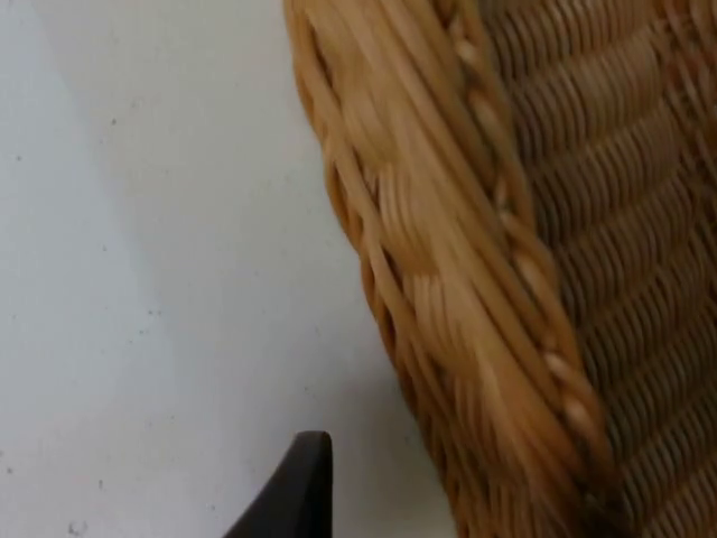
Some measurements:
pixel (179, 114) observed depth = 14.9 cm
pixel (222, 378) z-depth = 15.0 cm
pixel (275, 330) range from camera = 15.8 cm
